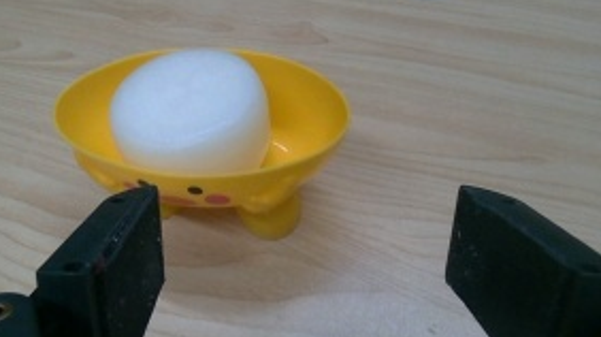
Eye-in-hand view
Facing the lens head-on, would the round white puck-like block at pixel (188, 101) be off to your left or right?
right
If the round white puck-like block at pixel (188, 101) must leave the photo by the nearest side, which way does it travel, right or left?
left
